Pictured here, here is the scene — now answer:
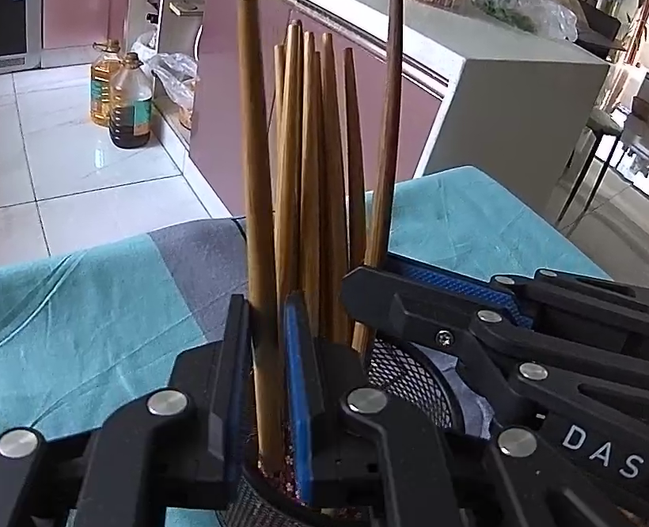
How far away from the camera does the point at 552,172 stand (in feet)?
3.48

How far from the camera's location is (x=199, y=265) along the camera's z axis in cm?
31.4

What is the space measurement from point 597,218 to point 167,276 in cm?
279.6

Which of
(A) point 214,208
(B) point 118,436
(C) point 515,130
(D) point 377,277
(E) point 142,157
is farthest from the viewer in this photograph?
(E) point 142,157

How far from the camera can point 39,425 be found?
0.694ft

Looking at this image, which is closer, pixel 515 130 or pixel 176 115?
pixel 515 130

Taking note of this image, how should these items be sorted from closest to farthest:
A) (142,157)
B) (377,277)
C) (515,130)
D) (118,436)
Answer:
1. (118,436)
2. (377,277)
3. (515,130)
4. (142,157)

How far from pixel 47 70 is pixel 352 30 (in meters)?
1.79

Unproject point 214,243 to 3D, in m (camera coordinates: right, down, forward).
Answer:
(-0.075, -0.013, 0.329)

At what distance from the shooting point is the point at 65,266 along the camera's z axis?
0.28m

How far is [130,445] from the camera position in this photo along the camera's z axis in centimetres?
6.7

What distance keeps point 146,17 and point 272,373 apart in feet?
6.17

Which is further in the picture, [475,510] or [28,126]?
[28,126]

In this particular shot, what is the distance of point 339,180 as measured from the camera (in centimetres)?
18.5

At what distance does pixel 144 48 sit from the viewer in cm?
164.0

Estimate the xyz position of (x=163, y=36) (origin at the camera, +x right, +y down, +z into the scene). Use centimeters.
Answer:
(-54.3, -76.8, 146.5)

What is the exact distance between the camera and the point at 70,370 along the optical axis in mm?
240

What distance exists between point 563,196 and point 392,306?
2540 millimetres

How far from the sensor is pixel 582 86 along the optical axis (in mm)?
908

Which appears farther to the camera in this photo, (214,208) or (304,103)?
(214,208)

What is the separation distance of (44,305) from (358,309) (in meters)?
0.20

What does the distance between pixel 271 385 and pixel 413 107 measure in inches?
25.78

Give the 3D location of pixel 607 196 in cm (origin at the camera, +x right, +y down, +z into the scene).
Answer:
(189.2, -36.0, 282.9)
